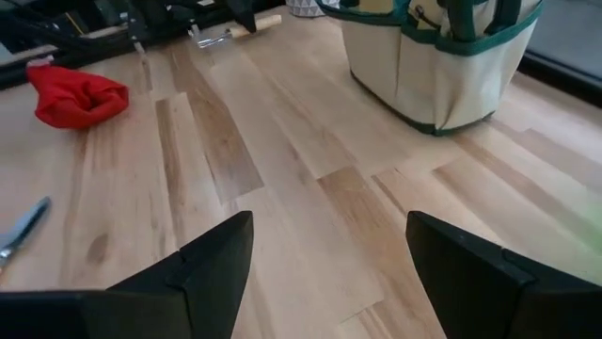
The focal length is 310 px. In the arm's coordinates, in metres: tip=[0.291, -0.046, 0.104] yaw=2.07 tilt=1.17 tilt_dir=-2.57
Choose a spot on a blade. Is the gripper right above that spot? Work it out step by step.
Blade: pixel (11, 239)
Where the gripper would land: (358, 333)
Offset right in the image ≈ -0.298 m
Offset up in the image ≈ 0.088 m
Image right, in the arm's axes = (cos(yaw), sin(yaw)) = (cos(2.07), sin(2.07)) = (-0.479, 0.878)
Image up, in the arm's axes = (-sin(yaw), cos(yaw)) = (-0.878, -0.479)
Move = offset right × image right + offset up × image up = -0.298 × (-0.479, 0.878) + 0.088 × (-0.878, -0.479) = (0.065, -0.304) m
New position = tip + move = (0.291, -0.046) + (0.065, -0.304) = (0.356, -0.350) m
Length of the move = √(0.065² + (-0.304)²) = 0.311 m
Lined up (within 0.02 m)? 0.311 ≥ 0.02, so no
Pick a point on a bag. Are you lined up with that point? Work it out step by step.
Bag: pixel (435, 50)
Where the gripper would land: (358, 333)
Offset right in the image ≈ 0.085 m
Offset up in the image ≈ 0.166 m
Image right, in the arm's axes = (cos(yaw), sin(yaw)) = (cos(2.07), sin(2.07)) = (-0.479, 0.878)
Image up, in the arm's axes = (-sin(yaw), cos(yaw)) = (-0.878, -0.479)
Move = offset right × image right + offset up × image up = 0.085 × (-0.479, 0.878) + 0.166 × (-0.878, -0.479) = (-0.186, -0.005) m
New position = tip + move = (0.291, -0.046) + (-0.186, -0.005) = (0.105, -0.051) m
Length of the move = √((-0.186)² + (-0.005)²) = 0.186 m
Lined up (within 0.02 m)? 0.186 ≥ 0.02, so no
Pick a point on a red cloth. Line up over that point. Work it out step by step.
Red cloth: pixel (82, 98)
Where the gripper would land: (358, 333)
Offset right in the image ≈ -0.301 m
Offset up in the image ≈ 0.264 m
Image right, in the arm's axes = (cos(yaw), sin(yaw)) = (cos(2.07), sin(2.07)) = (-0.479, 0.878)
Image up, in the arm's axes = (-sin(yaw), cos(yaw)) = (-0.878, -0.479)
Move = offset right × image right + offset up × image up = -0.301 × (-0.479, 0.878) + 0.264 × (-0.878, -0.479) = (-0.088, -0.391) m
New position = tip + move = (0.291, -0.046) + (-0.088, -0.391) = (0.203, -0.437) m
Length of the move = √((-0.088)² + (-0.391)²) = 0.401 m
Already lined up (within 0.02 m)? 0.401 ≥ 0.02, so no
